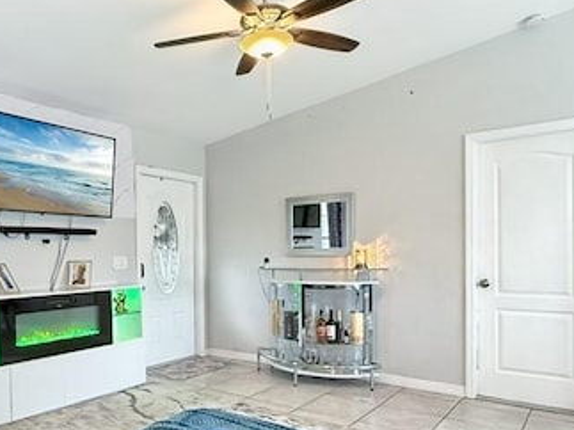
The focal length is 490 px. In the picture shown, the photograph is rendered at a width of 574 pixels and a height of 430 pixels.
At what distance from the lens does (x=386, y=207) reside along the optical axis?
4.77 meters

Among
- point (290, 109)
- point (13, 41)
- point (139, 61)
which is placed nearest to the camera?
point (13, 41)

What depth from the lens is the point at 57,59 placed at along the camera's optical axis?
11.3 ft

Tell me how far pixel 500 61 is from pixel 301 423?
129 inches

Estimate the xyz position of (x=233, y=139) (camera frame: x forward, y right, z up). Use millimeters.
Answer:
(5666, -656, 838)

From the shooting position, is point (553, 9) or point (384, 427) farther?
point (553, 9)

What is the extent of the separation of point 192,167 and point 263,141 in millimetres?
883

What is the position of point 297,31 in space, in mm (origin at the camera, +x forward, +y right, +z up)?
(2957, 25, 1028)

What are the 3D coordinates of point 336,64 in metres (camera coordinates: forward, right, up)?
(4.41, 0.36, 1.24)

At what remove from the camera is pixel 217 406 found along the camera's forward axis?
376cm

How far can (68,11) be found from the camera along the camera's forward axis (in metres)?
2.97

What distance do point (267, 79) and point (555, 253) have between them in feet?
8.88

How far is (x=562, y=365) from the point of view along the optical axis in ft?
13.5

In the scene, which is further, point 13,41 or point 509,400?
point 509,400

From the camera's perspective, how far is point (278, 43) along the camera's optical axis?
9.54 feet

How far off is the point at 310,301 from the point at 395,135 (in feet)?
5.71

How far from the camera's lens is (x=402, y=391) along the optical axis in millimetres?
4409

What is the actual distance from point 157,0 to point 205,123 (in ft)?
7.25

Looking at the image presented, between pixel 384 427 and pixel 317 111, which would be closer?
pixel 384 427

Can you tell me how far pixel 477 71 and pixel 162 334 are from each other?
152 inches

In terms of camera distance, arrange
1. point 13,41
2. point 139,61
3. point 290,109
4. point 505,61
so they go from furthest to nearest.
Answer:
point 290,109 > point 505,61 > point 139,61 > point 13,41

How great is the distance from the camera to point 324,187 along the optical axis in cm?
508

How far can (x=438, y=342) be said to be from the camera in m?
4.47
